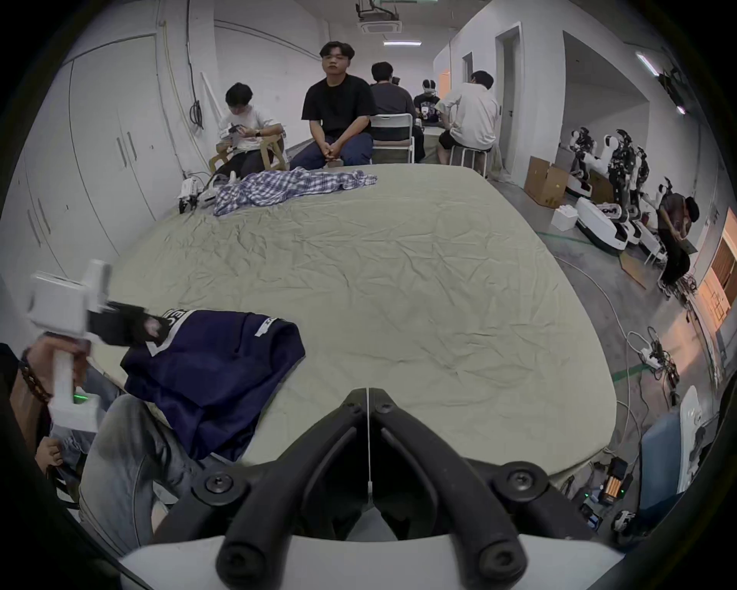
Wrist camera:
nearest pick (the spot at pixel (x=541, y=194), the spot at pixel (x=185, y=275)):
spot at pixel (x=185, y=275)
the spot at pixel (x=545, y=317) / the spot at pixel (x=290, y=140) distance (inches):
242.2
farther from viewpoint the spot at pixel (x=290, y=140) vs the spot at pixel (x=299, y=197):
spot at pixel (x=290, y=140)
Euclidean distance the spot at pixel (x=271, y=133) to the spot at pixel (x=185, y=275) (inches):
55.5
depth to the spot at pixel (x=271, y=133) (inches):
48.4
